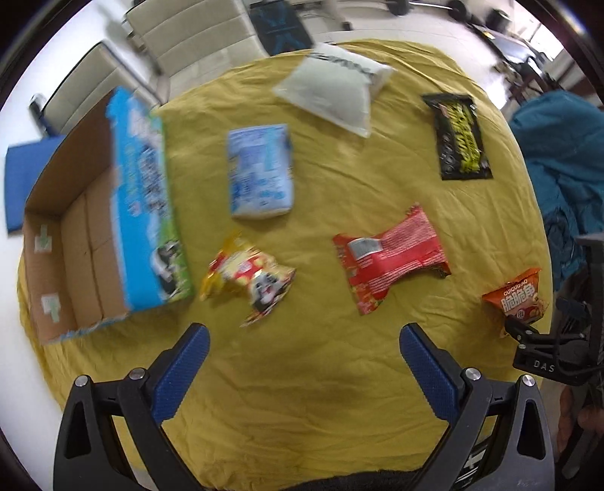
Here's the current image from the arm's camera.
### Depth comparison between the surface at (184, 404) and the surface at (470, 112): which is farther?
The surface at (184, 404)

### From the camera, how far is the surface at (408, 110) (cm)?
21.6 cm

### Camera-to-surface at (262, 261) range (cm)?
20.7 cm

